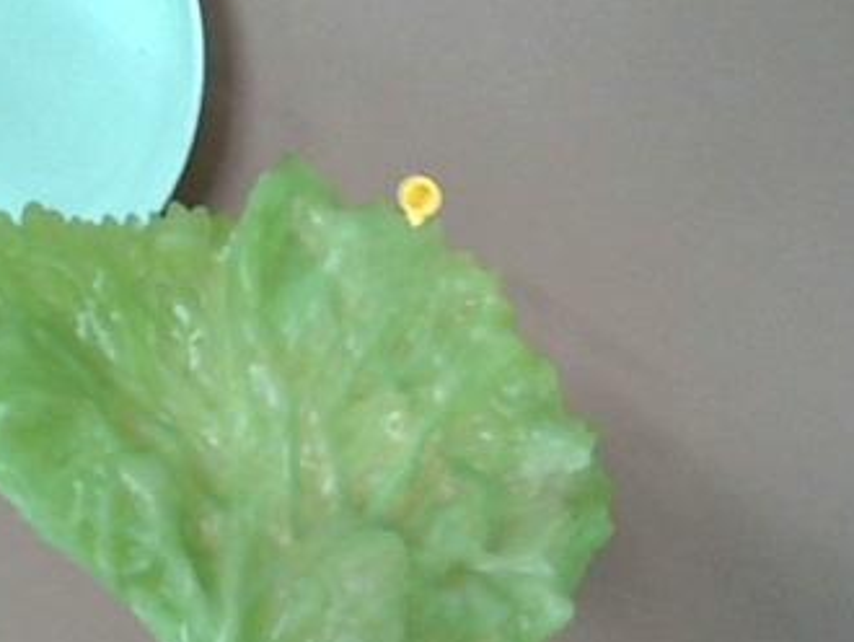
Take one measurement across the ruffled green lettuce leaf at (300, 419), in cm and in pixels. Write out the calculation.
True size ~ 7.8 cm
Endpoints: (77, 561), (504, 291)
Apparent size = sqrt((504 - 77)**2 + (561 - 291)**2) = 505 px
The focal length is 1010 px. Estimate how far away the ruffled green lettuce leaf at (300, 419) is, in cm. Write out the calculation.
Depth = focal length * true size / apparent size = 1010 * 7.8 / 505 = 15.6 cm
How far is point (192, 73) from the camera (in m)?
0.386
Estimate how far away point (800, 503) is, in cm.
38.5
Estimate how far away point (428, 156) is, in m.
0.392
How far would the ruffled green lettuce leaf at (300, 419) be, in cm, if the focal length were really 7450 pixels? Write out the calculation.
Depth = focal length * true size / apparent size = 7450 * 7.8 / 505 = 115.1 cm
